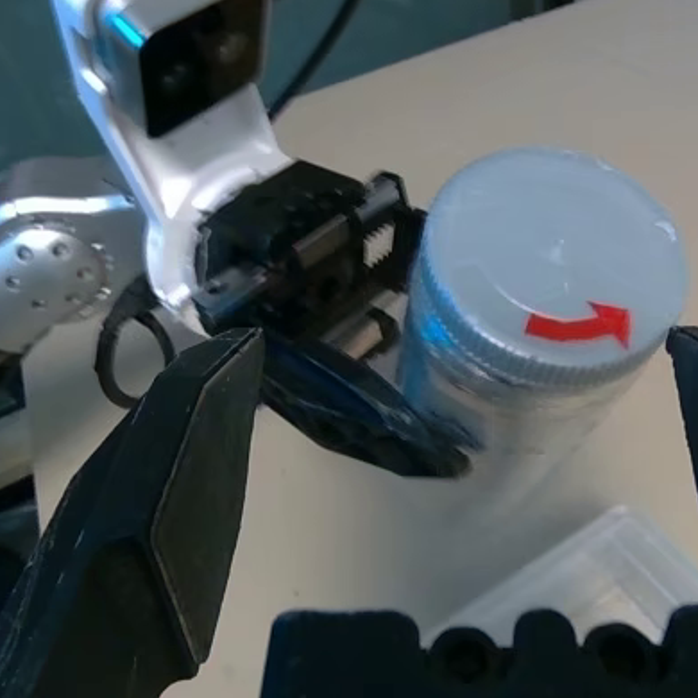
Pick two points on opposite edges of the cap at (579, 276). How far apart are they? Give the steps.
Real span ≈ 5.5 cm
Edges: (424, 225), (679, 310)
Span in the image = sqrt((679 - 424)^2 + (310 - 225)^2) = 269 px
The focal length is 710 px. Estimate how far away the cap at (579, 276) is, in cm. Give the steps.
Depth = focal length * real span / span in the image = 710 * 5.5 / 269 = 14.5 cm
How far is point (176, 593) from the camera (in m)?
0.083
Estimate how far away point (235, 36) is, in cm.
19.7
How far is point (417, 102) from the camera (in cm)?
76.2
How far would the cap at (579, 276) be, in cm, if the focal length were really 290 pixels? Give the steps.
Depth = focal length * real span / span in the image = 290 * 5.5 / 269 = 5.9 cm
